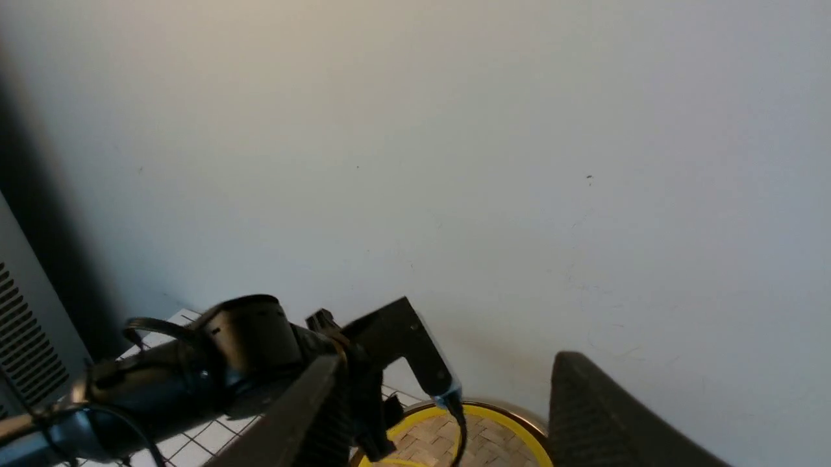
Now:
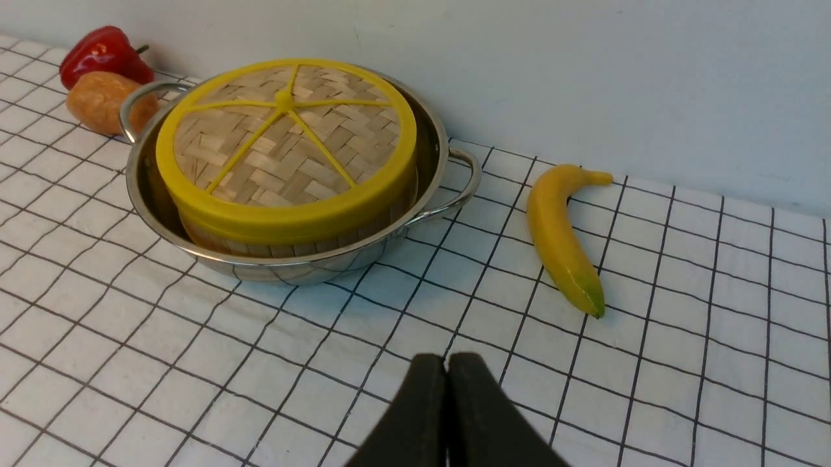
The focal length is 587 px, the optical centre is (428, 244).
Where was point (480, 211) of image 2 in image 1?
out of view
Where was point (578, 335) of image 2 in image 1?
out of view
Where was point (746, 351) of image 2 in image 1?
out of view
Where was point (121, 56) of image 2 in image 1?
hidden
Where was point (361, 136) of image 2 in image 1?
out of view
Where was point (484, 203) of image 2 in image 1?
out of view
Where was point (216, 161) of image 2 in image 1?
out of view
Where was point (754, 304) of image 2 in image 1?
out of view
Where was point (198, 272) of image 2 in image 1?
out of view
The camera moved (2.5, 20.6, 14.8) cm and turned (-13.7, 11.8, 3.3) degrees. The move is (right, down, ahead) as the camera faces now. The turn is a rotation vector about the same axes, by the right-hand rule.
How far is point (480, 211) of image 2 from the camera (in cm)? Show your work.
Match in image 1: out of view, so can't triangulate
Estimated depth ≈ 57.2 cm
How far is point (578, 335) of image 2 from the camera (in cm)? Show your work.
Match in image 1: out of view, so can't triangulate
Estimated depth ≈ 47.9 cm
